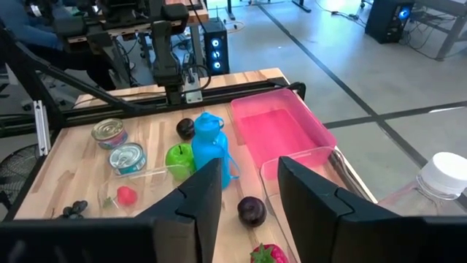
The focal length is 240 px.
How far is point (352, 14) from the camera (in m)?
4.095
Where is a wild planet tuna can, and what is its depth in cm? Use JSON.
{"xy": [109, 134], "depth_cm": 63.4}
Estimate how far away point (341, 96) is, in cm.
231.1
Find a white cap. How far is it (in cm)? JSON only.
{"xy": [443, 172], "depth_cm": 19.3}
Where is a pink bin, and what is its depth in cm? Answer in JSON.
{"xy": [281, 130], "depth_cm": 67.7}
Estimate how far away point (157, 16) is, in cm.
38.0
